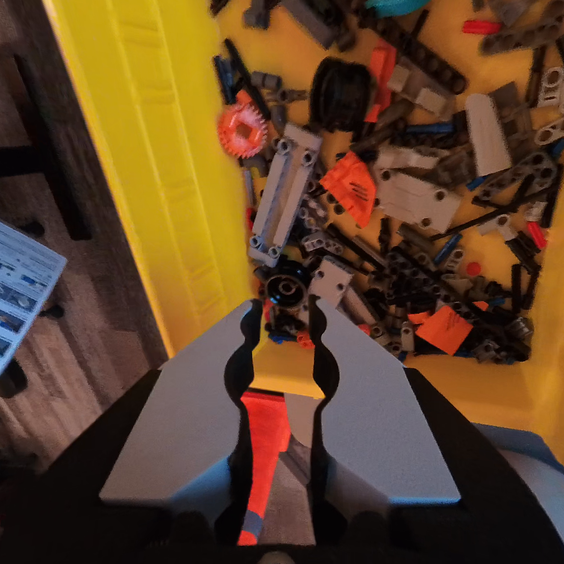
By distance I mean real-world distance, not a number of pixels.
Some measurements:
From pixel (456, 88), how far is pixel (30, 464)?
approx. 3.532 m
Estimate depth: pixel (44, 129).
approx. 1.230 m
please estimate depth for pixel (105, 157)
approx. 0.168 m
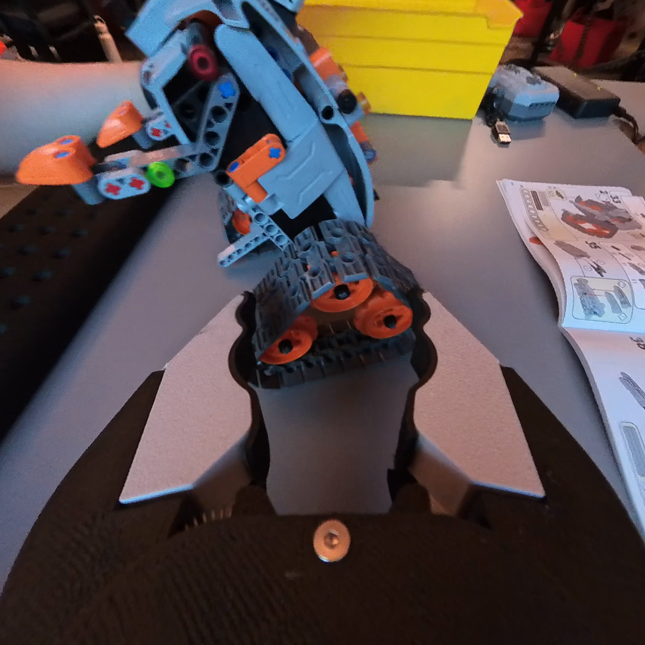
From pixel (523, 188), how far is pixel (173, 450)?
approx. 0.364 m
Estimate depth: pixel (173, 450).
approx. 0.070 m
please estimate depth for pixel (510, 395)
approx. 0.079 m
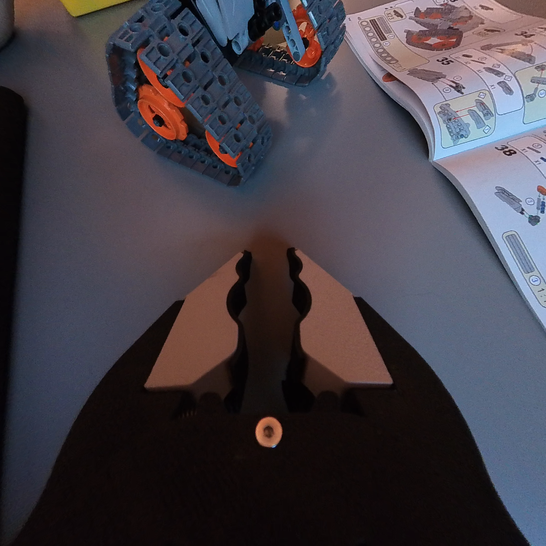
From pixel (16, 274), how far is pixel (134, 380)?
approx. 0.187 m
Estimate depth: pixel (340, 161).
approx. 0.174 m
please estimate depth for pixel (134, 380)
approx. 0.064 m
